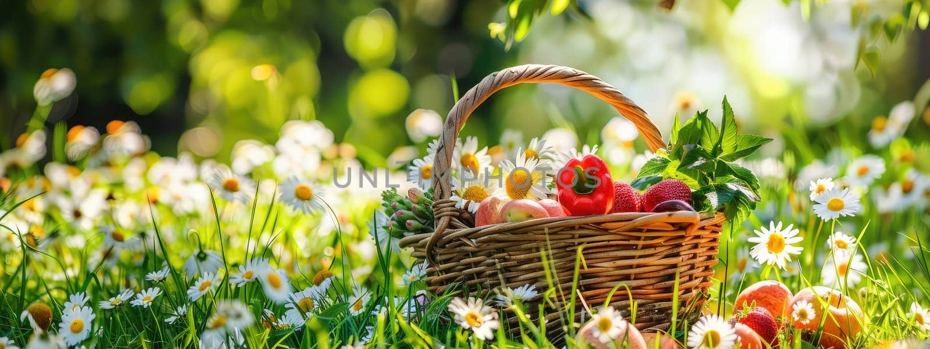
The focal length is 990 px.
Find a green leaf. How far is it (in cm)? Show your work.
Position in the image: (746, 146)
Edge pixels: (721, 159), (769, 138)
Apparent size = sqrt((769 - 721)**2 + (159 - 138)**2) = 52 px
Real size ~ 5.9 cm
Depth = focal length * real size / apparent size = 990 * 5.9 / 52 = 112.3 cm
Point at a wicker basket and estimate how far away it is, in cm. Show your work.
Position in the image: (562, 237)
Edge pixels: (433, 187), (709, 279)
Apparent size = sqrt((709 - 433)**2 + (279 - 187)**2) = 291 px
Real size ~ 31.2 cm
Depth = focal length * real size / apparent size = 990 * 31.2 / 291 = 106.1 cm
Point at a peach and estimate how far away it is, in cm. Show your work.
Position in the image: (766, 298)
Edge pixels: (737, 296), (790, 300)
Apparent size = sqrt((790 - 737)**2 + (300 - 296)**2) = 53 px
Real size ~ 6.2 cm
Depth = focal length * real size / apparent size = 990 * 6.2 / 53 = 115.8 cm
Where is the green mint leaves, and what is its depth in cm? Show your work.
Position in the image: (709, 164)
Edge pixels: (668, 147), (757, 186)
Apparent size = sqrt((757 - 668)**2 + (186 - 147)**2) = 97 px
Real size ~ 10.9 cm
Depth = focal length * real size / apparent size = 990 * 10.9 / 97 = 111.2 cm
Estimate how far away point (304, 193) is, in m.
1.33
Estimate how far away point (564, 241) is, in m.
1.03
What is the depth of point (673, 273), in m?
1.07
